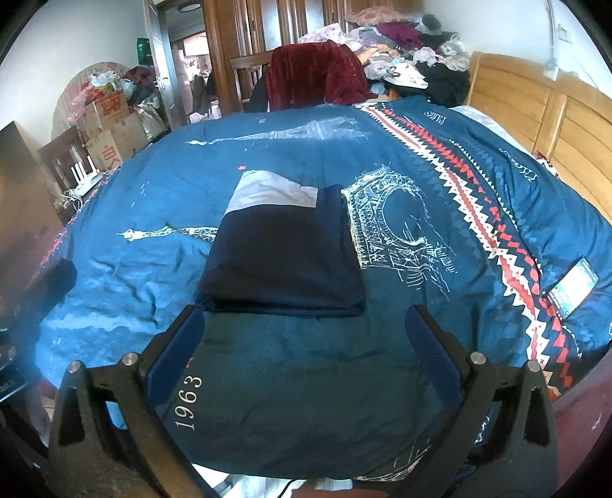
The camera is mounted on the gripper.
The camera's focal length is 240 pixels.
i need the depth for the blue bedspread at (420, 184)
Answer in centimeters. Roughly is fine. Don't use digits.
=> Fifty-two centimetres
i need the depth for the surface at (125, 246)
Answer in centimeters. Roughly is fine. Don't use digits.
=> Forty-seven centimetres
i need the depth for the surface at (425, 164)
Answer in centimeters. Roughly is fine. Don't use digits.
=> Fifty-eight centimetres
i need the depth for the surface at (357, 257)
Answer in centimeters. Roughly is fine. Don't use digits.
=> Thirty-nine centimetres
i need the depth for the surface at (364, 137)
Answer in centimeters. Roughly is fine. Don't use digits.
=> Seventy-six centimetres
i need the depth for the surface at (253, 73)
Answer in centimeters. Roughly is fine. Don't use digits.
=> One hundred sixty-eight centimetres
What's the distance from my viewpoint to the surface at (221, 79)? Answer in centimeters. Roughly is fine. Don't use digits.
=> One hundred seventy-one centimetres
